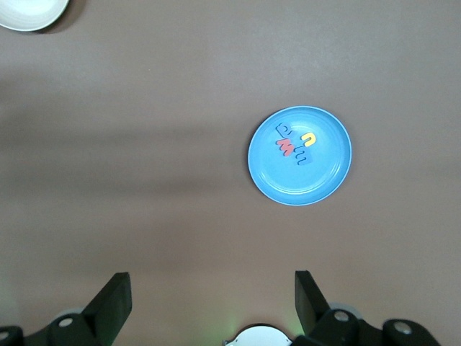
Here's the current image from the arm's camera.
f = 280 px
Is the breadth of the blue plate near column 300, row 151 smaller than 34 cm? yes
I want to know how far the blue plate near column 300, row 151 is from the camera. 54.9 cm
